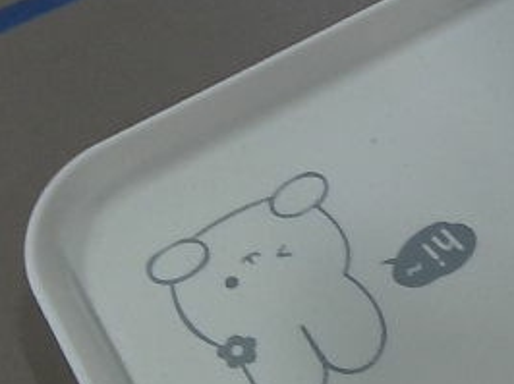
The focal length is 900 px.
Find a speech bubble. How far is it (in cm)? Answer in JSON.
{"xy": [439, 247], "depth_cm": 26.7}
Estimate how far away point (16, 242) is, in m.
0.27
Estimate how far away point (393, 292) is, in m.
0.26
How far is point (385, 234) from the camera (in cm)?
26.9
